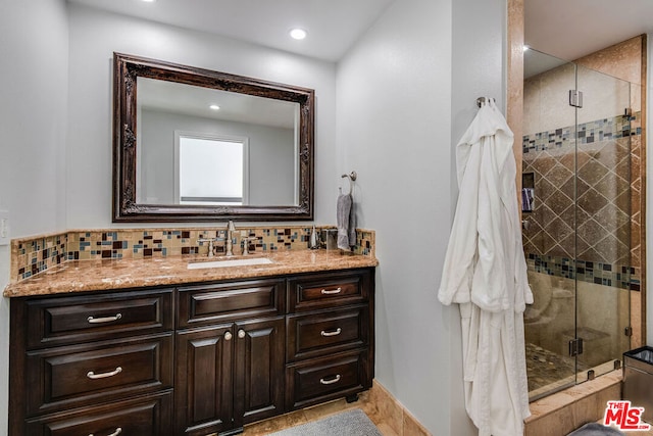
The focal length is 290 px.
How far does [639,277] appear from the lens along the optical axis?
2055mm

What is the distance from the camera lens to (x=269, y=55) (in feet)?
7.27

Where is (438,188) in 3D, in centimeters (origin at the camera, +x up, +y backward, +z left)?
(14, -140, -54)

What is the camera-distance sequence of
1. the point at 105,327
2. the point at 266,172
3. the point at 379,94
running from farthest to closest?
the point at 266,172 > the point at 379,94 > the point at 105,327

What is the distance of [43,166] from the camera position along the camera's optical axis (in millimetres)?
1468

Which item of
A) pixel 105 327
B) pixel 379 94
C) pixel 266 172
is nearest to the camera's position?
pixel 105 327

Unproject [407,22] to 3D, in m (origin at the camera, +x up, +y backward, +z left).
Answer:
(1.09, -1.61, -0.45)

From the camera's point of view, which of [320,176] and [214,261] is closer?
[214,261]

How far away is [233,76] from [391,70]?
1.14m

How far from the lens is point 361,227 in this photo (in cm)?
206

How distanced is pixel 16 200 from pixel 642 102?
3746 millimetres

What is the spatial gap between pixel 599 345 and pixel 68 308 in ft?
10.5

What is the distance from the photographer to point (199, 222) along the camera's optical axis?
206 cm

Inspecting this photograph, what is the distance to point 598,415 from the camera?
1.74m

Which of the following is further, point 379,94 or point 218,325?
point 379,94

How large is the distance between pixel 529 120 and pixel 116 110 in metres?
2.74

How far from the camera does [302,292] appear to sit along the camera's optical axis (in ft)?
5.48

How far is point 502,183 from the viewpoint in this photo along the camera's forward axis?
127 cm

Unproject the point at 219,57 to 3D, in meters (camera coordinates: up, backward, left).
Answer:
(1.16, -2.08, 0.77)

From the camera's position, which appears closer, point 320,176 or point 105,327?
point 105,327

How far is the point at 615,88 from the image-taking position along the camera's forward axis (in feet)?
6.86

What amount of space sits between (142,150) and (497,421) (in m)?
2.44

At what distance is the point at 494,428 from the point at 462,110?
4.71ft
